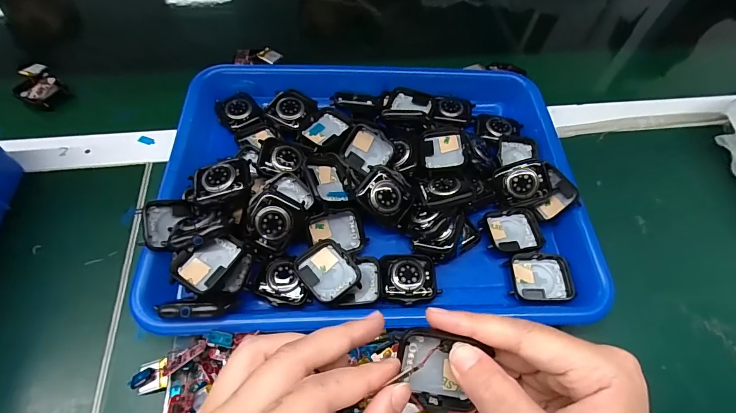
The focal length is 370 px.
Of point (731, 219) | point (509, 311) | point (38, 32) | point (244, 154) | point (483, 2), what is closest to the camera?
point (509, 311)

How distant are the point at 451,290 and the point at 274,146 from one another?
176 millimetres

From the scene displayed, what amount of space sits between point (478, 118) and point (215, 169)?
242mm

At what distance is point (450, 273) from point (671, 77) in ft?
3.839

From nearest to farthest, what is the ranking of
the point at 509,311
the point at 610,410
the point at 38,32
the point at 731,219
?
the point at 610,410 < the point at 509,311 < the point at 731,219 < the point at 38,32

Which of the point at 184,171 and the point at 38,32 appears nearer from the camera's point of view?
the point at 184,171

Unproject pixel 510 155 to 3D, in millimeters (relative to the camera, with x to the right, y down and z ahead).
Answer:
(129, -46, 332)

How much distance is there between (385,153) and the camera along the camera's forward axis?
310 mm

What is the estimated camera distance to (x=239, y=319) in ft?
0.772

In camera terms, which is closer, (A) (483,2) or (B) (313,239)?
(B) (313,239)

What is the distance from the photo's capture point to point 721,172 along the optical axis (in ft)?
1.160

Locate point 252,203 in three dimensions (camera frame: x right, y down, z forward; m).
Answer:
(-0.082, -0.002, 0.263)

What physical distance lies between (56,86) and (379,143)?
348 millimetres

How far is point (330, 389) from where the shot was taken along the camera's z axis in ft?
0.460

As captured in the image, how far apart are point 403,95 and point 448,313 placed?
0.242 m

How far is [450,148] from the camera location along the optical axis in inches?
12.19

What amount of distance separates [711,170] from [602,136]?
102 mm

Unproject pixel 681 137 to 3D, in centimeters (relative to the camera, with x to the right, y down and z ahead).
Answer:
(32.1, -7.1, 37.7)

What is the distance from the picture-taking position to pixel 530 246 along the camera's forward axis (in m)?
0.288

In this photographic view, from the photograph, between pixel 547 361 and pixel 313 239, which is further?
pixel 313 239

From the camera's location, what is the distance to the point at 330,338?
6.50 inches

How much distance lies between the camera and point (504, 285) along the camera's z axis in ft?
0.902

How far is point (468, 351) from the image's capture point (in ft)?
0.552
